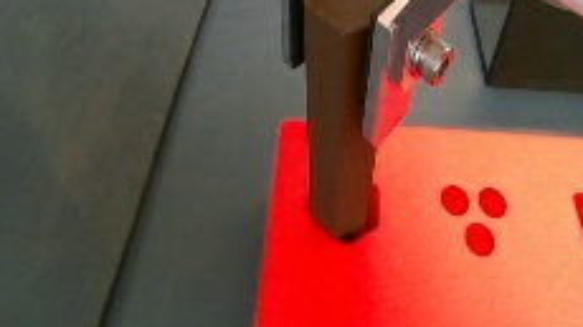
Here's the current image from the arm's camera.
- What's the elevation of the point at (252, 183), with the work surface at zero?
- 0.0 cm
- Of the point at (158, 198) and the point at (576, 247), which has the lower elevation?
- the point at (158, 198)
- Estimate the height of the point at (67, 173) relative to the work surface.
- 4.2 cm
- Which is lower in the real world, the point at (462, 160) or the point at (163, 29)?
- the point at (163, 29)
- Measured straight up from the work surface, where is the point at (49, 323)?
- 2.7 cm
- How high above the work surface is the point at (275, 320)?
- 5.0 cm
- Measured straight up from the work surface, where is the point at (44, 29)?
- 7.5 cm
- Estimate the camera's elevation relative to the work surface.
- 22.6 cm
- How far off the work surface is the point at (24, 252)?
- 4.5 cm
